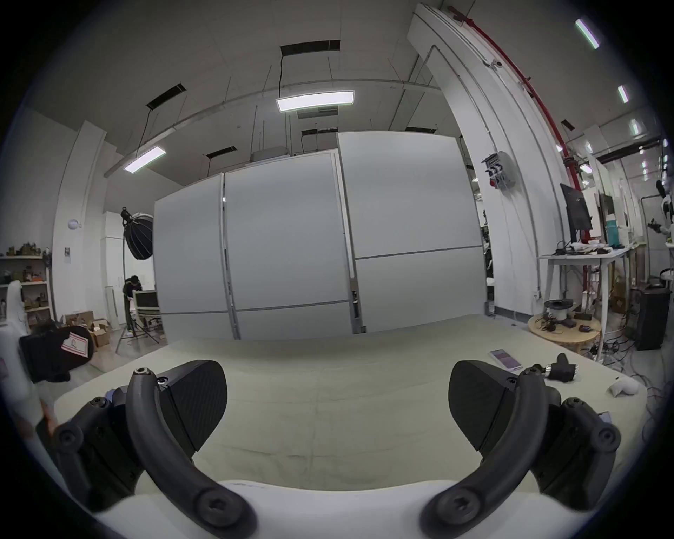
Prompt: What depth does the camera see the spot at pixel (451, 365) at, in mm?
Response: about 580 mm

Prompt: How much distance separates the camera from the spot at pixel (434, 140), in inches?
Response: about 57.9 in

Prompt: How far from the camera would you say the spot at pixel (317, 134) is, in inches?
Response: about 234.3 in

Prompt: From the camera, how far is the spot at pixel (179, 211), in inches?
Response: about 58.6 in

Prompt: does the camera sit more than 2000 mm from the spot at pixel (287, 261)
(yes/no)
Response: no

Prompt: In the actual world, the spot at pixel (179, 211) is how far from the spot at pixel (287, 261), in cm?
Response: about 124.7 cm

